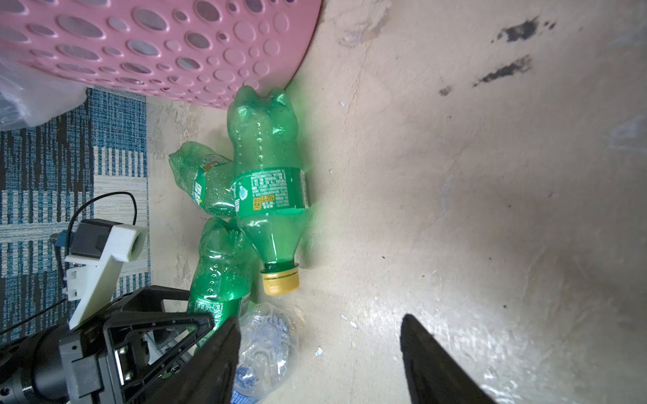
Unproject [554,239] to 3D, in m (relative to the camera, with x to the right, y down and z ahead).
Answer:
(0.112, 0.018, 0.109)

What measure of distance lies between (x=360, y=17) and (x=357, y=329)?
0.757 feet

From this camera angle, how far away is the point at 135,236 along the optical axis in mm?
225

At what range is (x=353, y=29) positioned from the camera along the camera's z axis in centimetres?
18.2

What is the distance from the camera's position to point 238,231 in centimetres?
23.8

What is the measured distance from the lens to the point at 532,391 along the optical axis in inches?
4.48

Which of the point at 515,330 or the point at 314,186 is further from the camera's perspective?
the point at 314,186

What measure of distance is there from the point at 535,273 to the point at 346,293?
119 millimetres

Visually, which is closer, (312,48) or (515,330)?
(515,330)

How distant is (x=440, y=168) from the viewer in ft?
0.464

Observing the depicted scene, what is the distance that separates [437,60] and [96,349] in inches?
12.97

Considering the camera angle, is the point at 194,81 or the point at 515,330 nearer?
the point at 515,330

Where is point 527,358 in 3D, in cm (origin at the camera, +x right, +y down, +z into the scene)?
(10.6, 7.6, 11.5)

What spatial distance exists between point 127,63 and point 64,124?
62.8 cm

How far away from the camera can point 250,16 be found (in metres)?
0.160

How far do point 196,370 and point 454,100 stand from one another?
0.170 m

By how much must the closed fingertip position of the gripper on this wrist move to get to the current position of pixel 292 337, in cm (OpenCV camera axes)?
(-2.3, 6.7, 11.3)

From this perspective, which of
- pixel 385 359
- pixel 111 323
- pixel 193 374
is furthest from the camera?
pixel 111 323

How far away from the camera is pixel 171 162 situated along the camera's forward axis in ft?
0.941

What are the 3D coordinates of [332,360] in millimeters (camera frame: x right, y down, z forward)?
(11, 132, 199)

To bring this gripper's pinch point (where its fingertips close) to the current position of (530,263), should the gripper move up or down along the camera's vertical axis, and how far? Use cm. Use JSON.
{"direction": "up", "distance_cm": 2.0}

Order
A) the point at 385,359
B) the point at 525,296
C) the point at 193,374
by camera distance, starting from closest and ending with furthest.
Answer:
the point at 193,374, the point at 525,296, the point at 385,359

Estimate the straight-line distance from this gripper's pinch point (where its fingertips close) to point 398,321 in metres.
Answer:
0.091

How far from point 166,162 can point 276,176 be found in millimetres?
442

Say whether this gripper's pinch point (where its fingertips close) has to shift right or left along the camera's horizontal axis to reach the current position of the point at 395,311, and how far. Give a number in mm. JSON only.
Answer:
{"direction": "right", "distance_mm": 55}

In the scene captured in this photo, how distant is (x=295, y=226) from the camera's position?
18.9 centimetres

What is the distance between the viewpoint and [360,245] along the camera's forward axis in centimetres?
17.9
